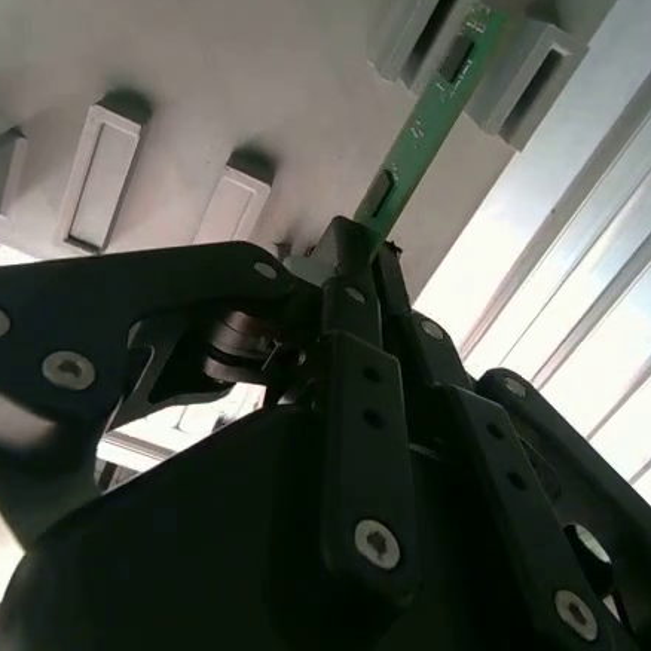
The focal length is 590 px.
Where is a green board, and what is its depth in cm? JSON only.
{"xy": [446, 94], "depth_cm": 15.0}
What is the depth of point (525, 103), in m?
0.18
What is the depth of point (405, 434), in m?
0.09
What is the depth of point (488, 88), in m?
0.19
